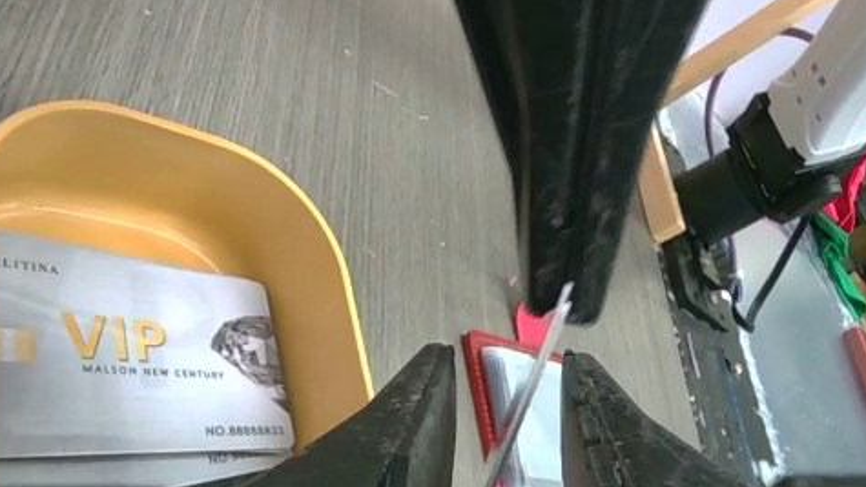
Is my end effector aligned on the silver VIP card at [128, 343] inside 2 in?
no

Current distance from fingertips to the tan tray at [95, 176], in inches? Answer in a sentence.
The distance from the fingertips to the tan tray at [95, 176] is 5.3 in.

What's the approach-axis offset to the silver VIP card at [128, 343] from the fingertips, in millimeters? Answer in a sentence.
Projected onto the approach axis, the distance from the fingertips to the silver VIP card at [128, 343] comes to 31 mm.

